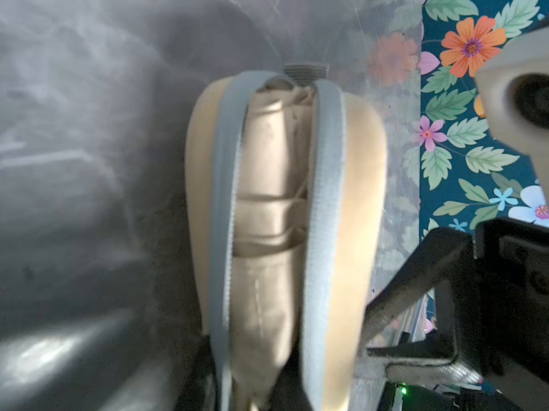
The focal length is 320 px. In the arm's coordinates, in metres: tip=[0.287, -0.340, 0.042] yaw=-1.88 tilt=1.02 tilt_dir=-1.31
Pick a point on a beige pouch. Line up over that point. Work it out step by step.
Beige pouch: at (266, 204)
Spot straight below the gripper: (183, 329)
Error right in the image: about -0.014 m (as if seen from straight overhead; perspective puts the point's pixel right of the landing spot)
Error up in the image: about 0.044 m
Image right, in the arm's axes = (cos(yaw), sin(yaw)) = (cos(-1.88), sin(-1.88)) = (-0.304, -0.953)
Image up, in the arm's axes = (-sin(yaw), cos(yaw)) = (0.953, -0.304)
Move = error right * image right + error up * image up = -0.014 * (-0.304, -0.953) + 0.044 * (0.953, -0.304) = (0.046, 0.000) m
Target = tip + move = (0.287, -0.340) + (0.046, 0.000) = (0.333, -0.340) m
Length of the move = sqrt(0.046^2 + 0.000^2) = 0.046 m
Lined up before the move (within 0.02 m)? 0.046 >= 0.02, so no
